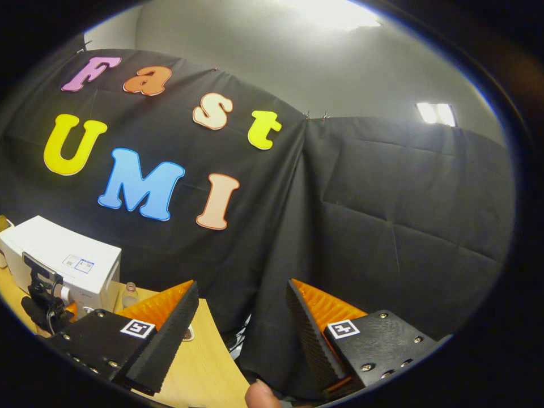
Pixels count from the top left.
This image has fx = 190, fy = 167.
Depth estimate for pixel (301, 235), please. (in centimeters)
82.4 centimeters
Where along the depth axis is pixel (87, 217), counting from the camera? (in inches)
17.6 inches
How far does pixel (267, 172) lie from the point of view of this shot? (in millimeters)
972 millimeters
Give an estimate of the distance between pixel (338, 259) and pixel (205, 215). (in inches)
24.4 inches
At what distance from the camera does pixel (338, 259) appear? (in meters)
0.666 meters
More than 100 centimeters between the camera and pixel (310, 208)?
no
